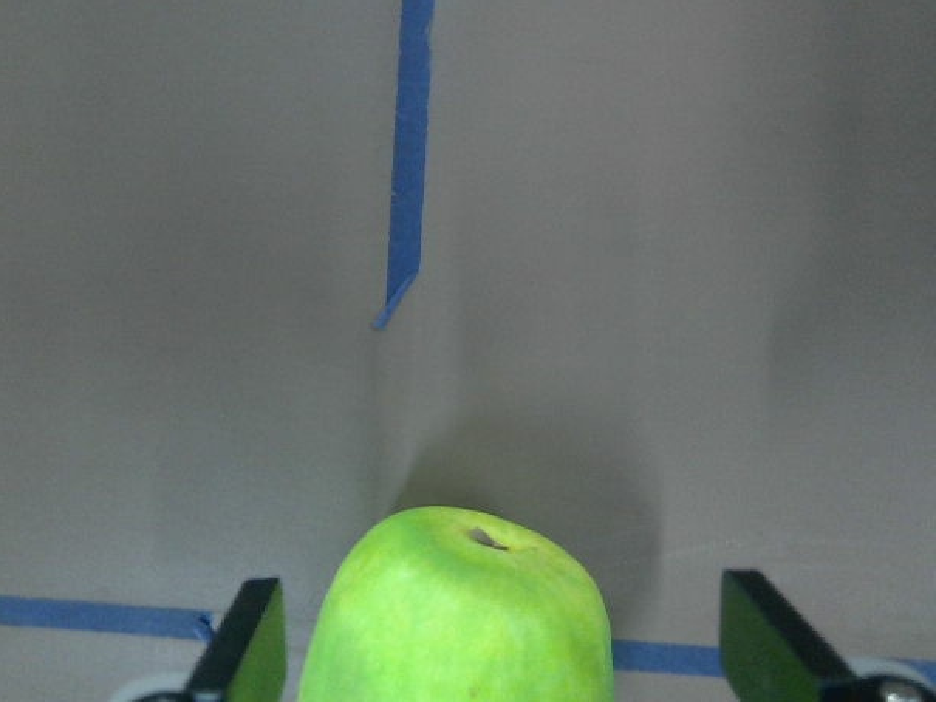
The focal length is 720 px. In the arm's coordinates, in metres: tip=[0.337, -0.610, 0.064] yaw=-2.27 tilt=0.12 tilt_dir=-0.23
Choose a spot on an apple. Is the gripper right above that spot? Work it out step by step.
Apple: pixel (452, 605)
Spot straight below the gripper: (495, 553)
Error right in the picture ≈ -0.011 m
Error up in the picture ≈ -0.008 m
Picture right, in the arm's axes = (cos(yaw), sin(yaw)) = (cos(-2.27), sin(-2.27)) = (-0.644, -0.765)
Picture up, in the arm's axes = (-sin(yaw), cos(yaw)) = (0.765, -0.644)
Move = error right * picture right + error up * picture up = -0.011 * (-0.644, -0.765) + (-0.008) * (0.765, -0.644) = (0.001, 0.014) m
New position = tip + move = (0.337, -0.610) + (0.001, 0.014) = (0.338, -0.596) m
Length of the move = sqrt(0.001^2 + 0.014^2) = 0.014 m
Lined up (within 0.02 m)? 0.014 < 0.02, so yes
